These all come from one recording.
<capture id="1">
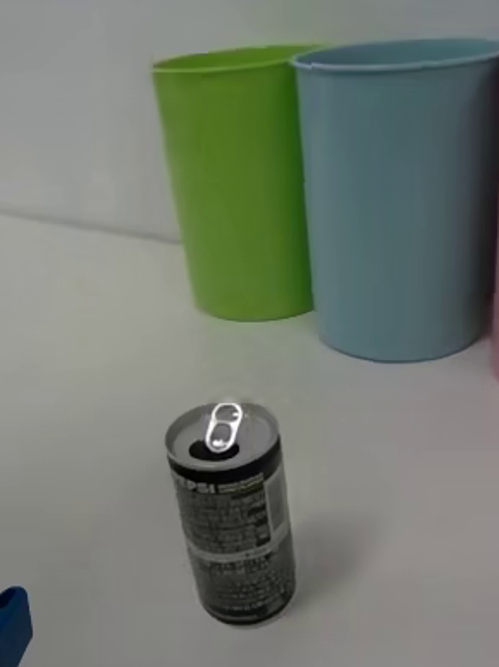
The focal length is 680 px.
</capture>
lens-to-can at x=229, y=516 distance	0.294 m
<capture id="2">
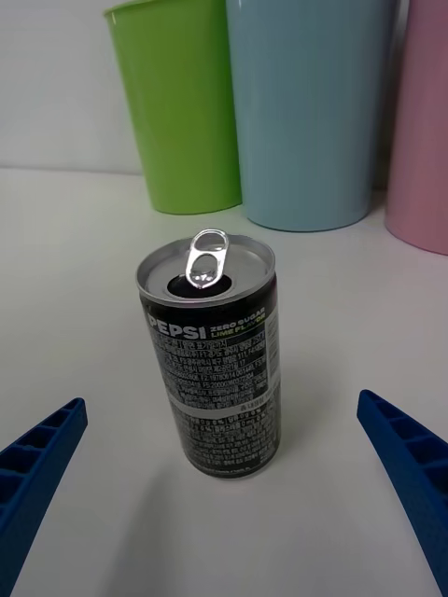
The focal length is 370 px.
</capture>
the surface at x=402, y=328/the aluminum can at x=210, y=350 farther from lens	the surface at x=402, y=328
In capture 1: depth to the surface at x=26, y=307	0.738 m
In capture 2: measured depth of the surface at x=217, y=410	0.145 m
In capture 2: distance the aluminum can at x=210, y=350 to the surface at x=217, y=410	0.032 m
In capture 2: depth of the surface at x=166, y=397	0.220 m
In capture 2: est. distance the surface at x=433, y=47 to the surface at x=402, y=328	0.208 m
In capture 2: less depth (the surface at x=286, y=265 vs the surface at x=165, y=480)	the surface at x=165, y=480
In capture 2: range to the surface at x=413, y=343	0.234 m
